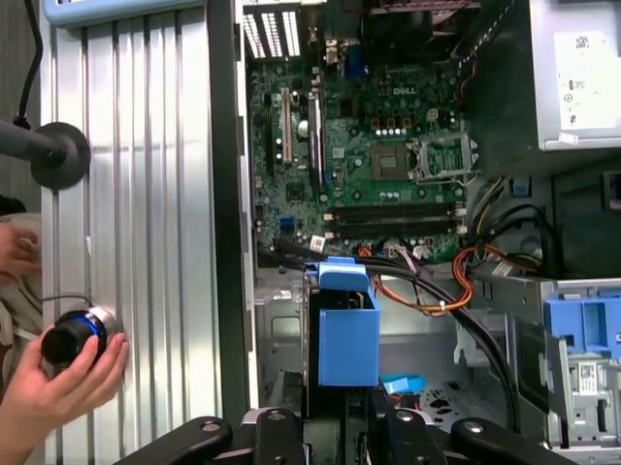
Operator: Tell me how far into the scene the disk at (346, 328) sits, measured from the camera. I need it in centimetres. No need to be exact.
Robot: 12 cm
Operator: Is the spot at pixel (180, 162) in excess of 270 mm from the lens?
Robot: yes
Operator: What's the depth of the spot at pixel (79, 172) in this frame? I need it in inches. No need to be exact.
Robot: 18 in
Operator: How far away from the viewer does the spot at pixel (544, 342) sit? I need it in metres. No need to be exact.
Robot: 0.29 m
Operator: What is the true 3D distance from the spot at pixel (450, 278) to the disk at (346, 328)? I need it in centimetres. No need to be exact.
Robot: 35 cm
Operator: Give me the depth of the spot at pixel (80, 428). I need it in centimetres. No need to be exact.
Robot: 47 cm
